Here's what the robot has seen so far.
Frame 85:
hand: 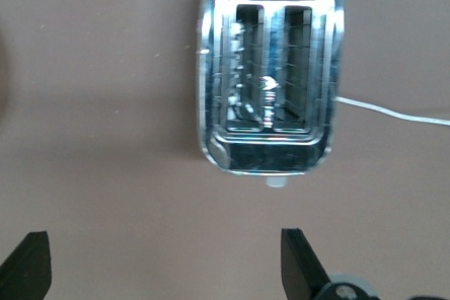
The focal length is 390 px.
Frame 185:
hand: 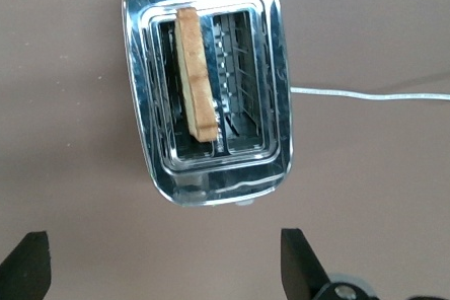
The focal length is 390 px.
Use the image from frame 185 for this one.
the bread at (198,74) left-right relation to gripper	right
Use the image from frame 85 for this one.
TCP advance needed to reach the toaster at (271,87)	27.7cm
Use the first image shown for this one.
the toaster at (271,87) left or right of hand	right
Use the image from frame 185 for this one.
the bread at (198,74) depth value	33.3cm
